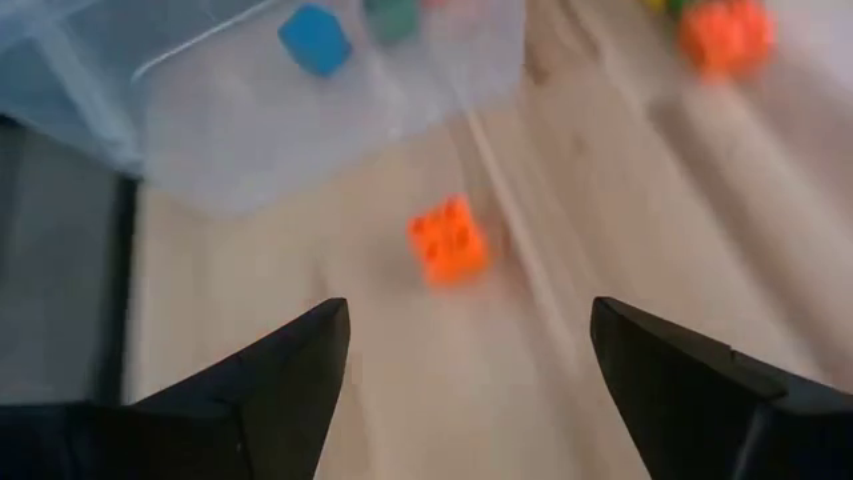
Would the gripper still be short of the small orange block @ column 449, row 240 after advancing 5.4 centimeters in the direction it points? yes
